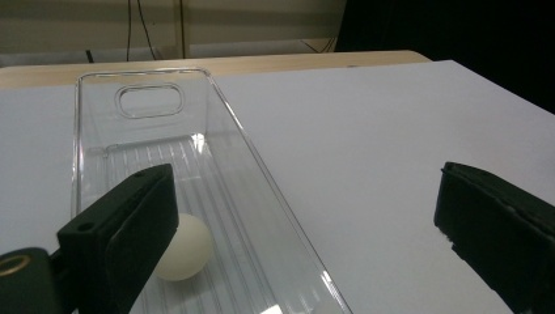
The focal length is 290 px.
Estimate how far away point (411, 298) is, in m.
0.205
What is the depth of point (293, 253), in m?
0.159
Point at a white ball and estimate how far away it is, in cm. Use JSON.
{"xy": [190, 251], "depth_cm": 17.1}
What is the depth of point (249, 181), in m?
0.215
